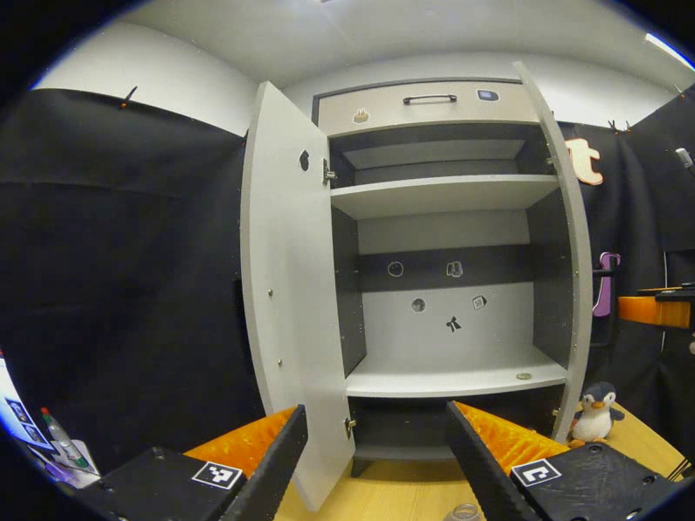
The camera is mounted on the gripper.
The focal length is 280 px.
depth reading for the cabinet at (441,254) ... 71.8 cm.
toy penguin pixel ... (594,410)
